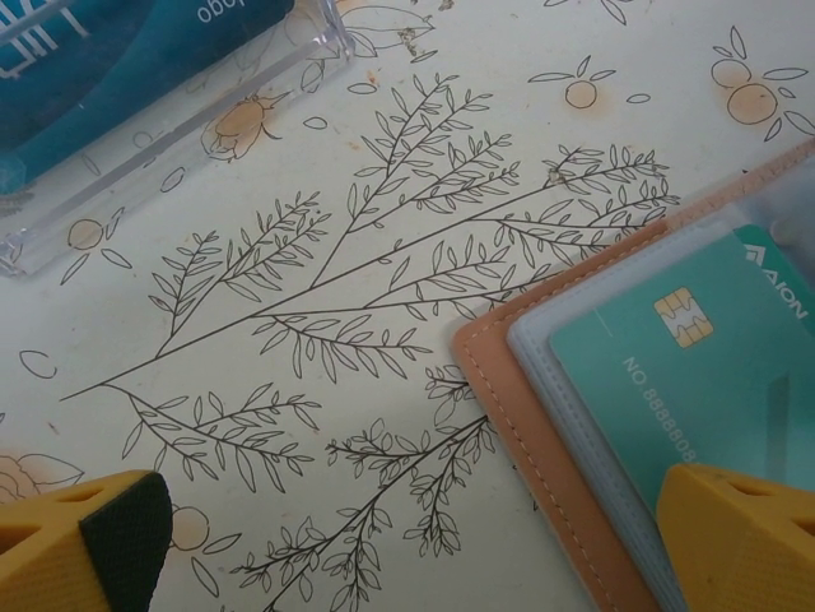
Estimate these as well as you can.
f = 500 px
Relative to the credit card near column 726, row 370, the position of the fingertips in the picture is lower.
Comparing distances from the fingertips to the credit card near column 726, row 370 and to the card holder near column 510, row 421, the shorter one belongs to the card holder.
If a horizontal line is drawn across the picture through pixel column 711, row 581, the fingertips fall above it.
